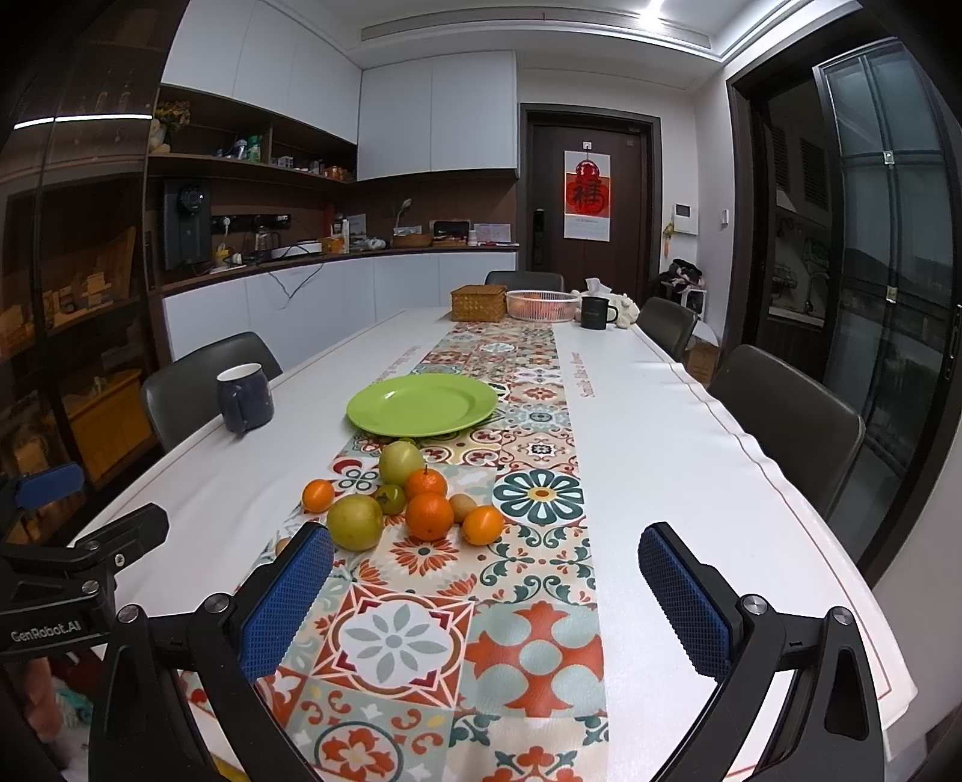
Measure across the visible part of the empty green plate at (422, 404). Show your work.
True size ≈ 21.8 cm
Edge pixels: (346, 408), (497, 402)
Size in pixels = sqrt((497 - 346)^2 + (408 - 402)^2) = 151 px
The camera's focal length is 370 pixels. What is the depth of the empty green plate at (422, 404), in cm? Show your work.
Distance from the camera = focal length * true size / size in pixels = 370 * 21.8 / 151 = 53.4 cm
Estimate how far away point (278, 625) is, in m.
0.068
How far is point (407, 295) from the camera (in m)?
2.183
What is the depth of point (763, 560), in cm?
25.5
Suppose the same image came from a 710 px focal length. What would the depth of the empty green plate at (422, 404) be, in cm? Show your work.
Distance from the camera = focal length * true size / size in pixels = 710 * 21.8 / 151 = 102.5 cm
